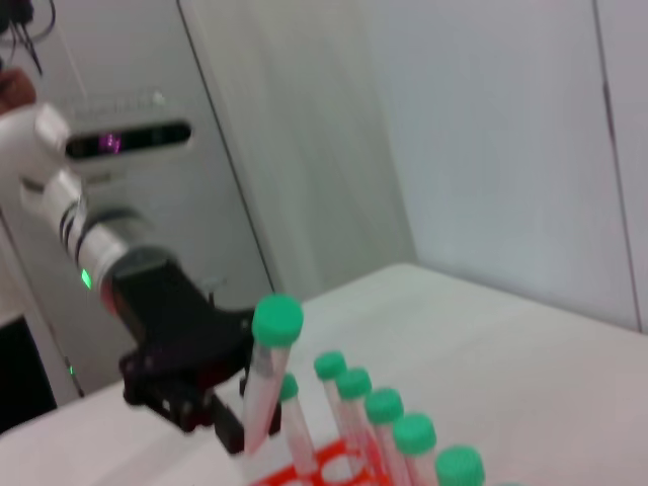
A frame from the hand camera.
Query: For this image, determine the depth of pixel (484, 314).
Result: 712mm.
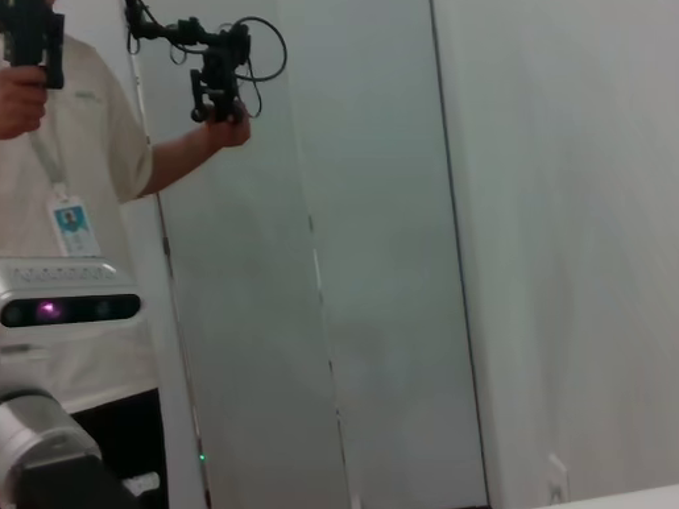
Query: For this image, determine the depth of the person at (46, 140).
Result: 1187mm.
